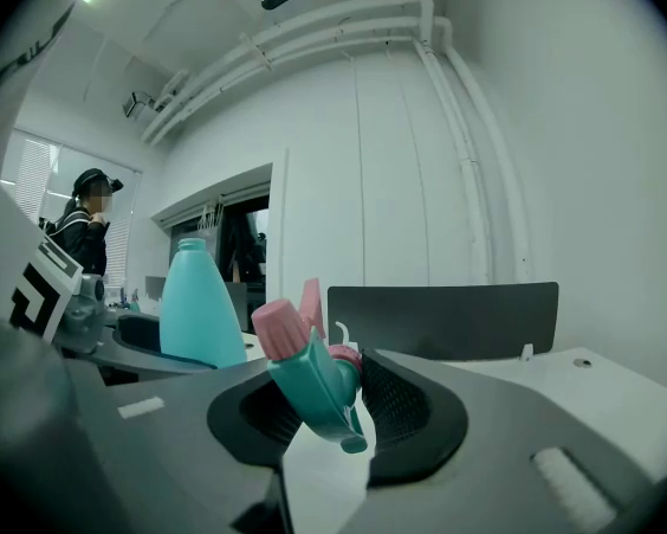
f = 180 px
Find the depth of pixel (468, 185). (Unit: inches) That's 23.7 inches.
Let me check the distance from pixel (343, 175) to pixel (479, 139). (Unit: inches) I'd say 30.0 inches.
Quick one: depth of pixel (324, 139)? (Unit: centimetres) About 92.1 centimetres.
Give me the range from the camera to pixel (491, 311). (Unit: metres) Somewhere near 0.422 metres.
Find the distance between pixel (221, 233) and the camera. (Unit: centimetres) I'd say 147.1 centimetres.
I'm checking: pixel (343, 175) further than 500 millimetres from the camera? yes
